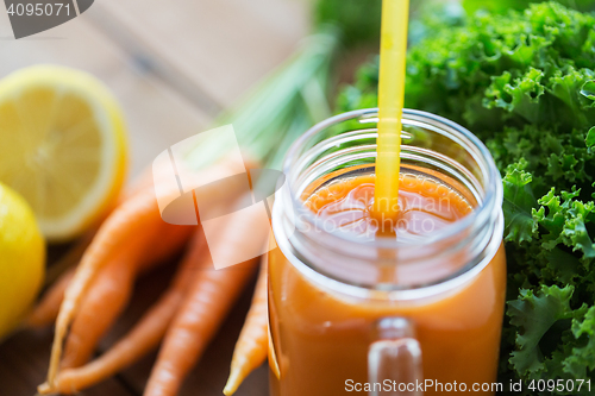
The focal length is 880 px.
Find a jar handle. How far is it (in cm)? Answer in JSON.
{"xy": [395, 359], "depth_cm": 25.4}
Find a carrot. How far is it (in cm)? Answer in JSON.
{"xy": [110, 244], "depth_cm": 39.7}
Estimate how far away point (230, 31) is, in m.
0.54
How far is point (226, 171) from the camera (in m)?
0.43
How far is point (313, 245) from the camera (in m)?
0.27
